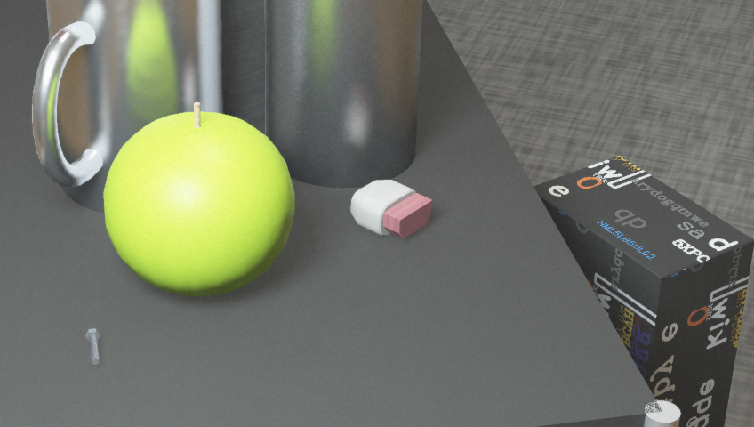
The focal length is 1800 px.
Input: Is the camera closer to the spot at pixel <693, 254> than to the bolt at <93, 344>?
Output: No.
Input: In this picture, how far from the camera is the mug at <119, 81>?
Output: 755 mm.
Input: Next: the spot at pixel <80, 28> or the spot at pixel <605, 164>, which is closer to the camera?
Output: The spot at pixel <80, 28>.
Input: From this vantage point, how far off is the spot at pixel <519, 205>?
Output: 808 mm.
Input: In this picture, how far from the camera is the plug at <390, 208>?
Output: 776 mm.
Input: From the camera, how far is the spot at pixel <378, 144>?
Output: 810 mm.
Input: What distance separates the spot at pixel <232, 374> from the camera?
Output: 695 mm.
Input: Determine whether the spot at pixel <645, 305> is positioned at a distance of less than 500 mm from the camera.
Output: No.
